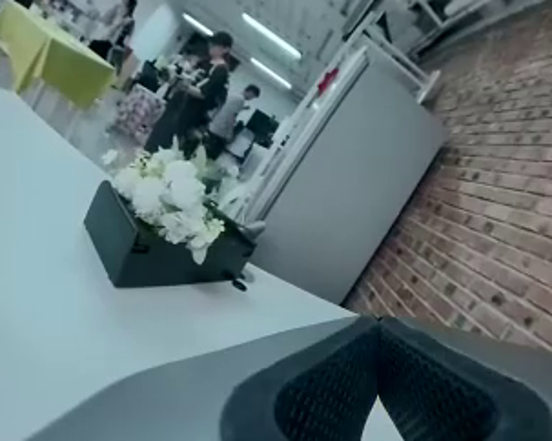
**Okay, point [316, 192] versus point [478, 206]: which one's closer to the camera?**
point [478, 206]

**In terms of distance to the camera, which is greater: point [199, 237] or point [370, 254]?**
point [370, 254]

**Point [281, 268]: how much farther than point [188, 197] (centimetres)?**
78.0

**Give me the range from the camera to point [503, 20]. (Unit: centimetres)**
104.4

